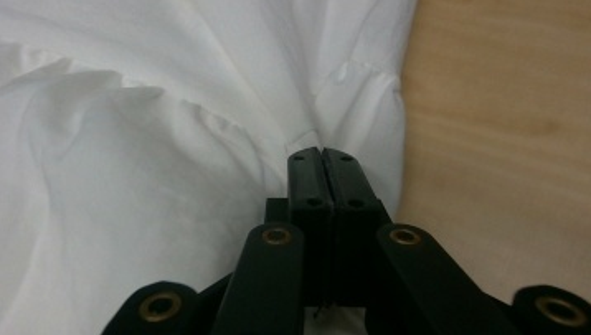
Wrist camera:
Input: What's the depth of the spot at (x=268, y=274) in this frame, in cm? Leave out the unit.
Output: 6.1
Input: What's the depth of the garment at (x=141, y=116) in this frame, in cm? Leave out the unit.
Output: 12.8
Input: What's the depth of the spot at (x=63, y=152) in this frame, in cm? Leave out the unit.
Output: 12.2
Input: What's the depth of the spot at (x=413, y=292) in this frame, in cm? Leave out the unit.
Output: 5.6
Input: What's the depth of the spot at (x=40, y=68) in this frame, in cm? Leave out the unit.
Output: 15.8
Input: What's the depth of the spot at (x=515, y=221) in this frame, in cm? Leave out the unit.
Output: 10.8
